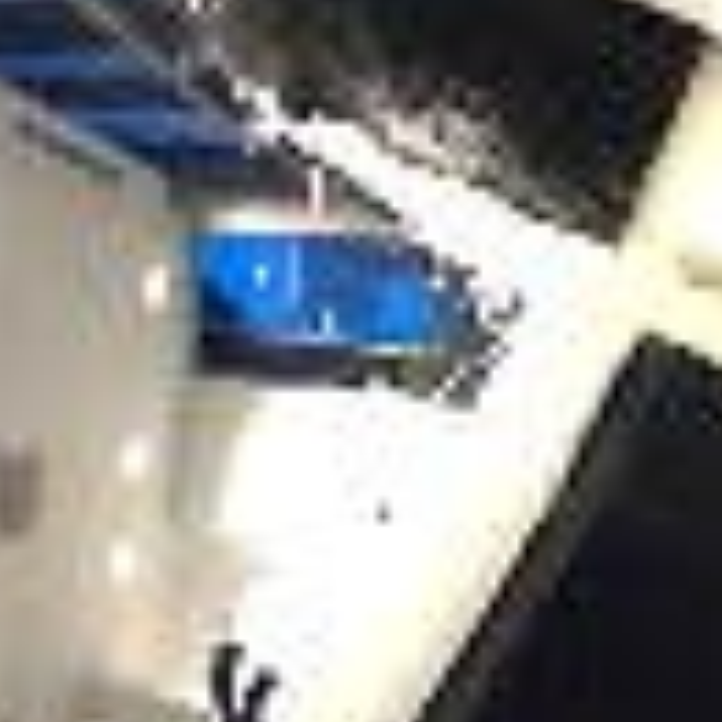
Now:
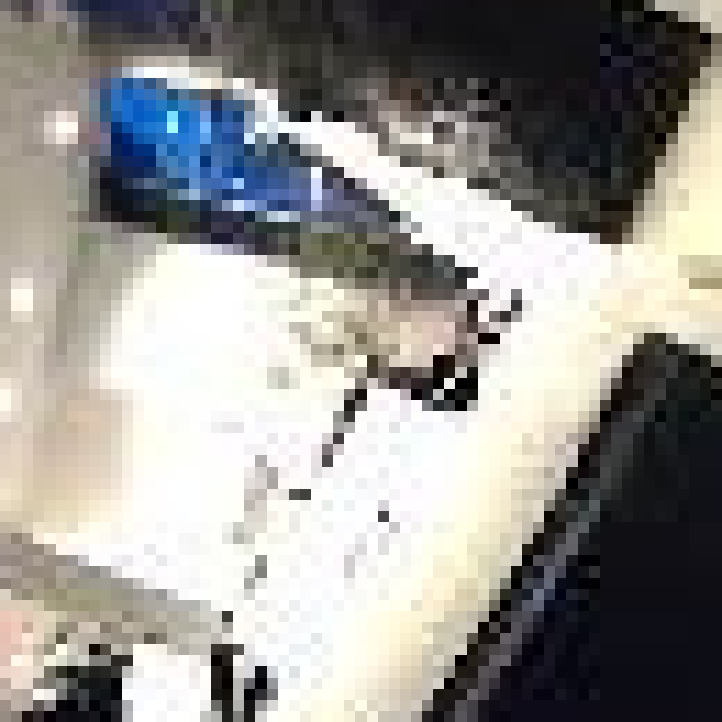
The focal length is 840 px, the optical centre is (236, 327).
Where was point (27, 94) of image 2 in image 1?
[121, 259]
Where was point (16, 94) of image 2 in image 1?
[111, 260]
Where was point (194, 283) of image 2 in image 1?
[293, 429]
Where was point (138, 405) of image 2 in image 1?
[261, 552]
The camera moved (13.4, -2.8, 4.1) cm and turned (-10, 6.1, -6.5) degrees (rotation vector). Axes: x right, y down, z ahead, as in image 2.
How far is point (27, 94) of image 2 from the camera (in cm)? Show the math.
In image 1: (121, 259)
Lens distortion: too large to triangulate
Depth: about 570.6 cm
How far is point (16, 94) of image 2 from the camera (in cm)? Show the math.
In image 1: (111, 260)
Lens distortion: too large to triangulate
Depth: about 560.3 cm
